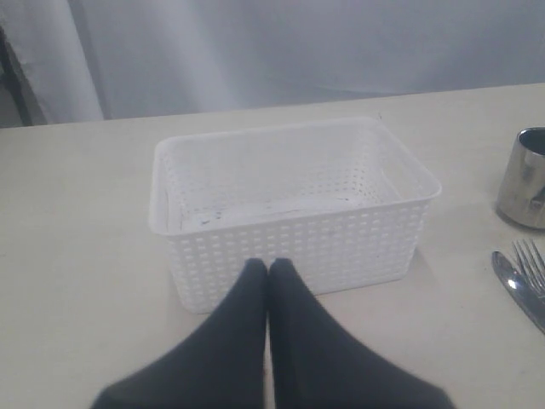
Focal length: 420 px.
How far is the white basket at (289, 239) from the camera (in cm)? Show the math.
Real size ~ 20.0 cm
Edges: (151, 229), (434, 198)
Size in pixels = sqrt((434 - 151)**2 + (229 - 198)**2) = 285 px
Distance from the camera = focal length * real size / size in pixels = 420 * 20.0 / 285 = 29.5 cm
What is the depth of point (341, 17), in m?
0.730
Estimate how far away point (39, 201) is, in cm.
48.9
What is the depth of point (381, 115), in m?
0.641
